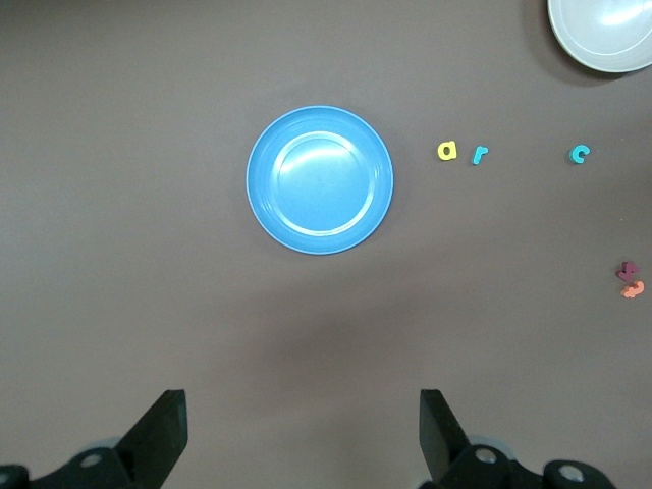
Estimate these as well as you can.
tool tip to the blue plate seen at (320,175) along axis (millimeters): 393
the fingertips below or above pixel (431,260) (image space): below
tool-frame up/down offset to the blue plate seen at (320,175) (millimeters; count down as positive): -129
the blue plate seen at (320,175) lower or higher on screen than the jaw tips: higher
